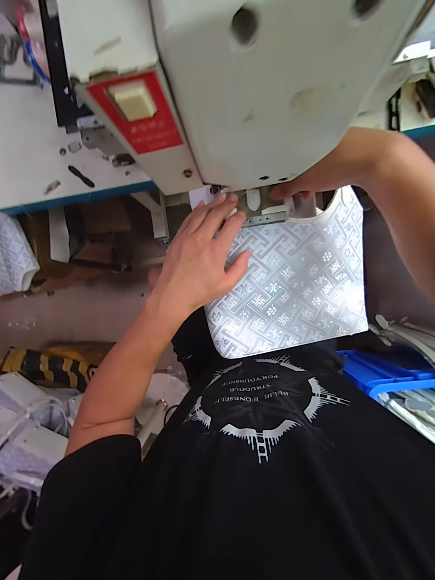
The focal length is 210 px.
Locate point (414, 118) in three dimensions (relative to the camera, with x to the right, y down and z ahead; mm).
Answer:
(382, -332, 406)

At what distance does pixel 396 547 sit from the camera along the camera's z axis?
13.5cm

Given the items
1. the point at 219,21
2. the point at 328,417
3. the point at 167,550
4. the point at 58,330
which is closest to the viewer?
the point at 219,21

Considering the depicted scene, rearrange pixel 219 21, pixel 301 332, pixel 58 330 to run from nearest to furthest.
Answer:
1. pixel 219 21
2. pixel 301 332
3. pixel 58 330

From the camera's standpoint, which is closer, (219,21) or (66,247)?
(219,21)

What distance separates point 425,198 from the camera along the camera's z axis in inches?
7.76

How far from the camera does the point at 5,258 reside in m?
0.569

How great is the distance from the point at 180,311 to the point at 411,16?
267mm

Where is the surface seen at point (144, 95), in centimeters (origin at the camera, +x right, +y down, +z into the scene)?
(-3.6, -9.6, 10.4)

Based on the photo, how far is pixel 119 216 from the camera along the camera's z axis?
95.4 centimetres

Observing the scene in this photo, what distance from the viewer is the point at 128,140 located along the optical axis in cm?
13.4

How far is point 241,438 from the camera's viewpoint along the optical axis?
21.8 centimetres

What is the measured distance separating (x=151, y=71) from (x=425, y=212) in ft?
0.854

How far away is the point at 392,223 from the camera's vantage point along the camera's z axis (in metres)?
0.241

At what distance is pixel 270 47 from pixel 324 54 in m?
0.026

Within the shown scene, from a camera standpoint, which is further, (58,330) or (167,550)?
(58,330)

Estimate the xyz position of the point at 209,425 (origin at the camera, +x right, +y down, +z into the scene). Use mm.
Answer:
(-9, 159, 246)

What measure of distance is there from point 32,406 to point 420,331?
4.861ft

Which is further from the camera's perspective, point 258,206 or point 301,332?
point 301,332

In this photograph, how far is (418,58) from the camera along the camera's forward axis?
0.301 meters

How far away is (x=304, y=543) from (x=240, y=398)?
14.1cm

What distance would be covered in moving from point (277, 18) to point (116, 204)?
0.984 m

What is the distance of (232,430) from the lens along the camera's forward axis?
22.8cm
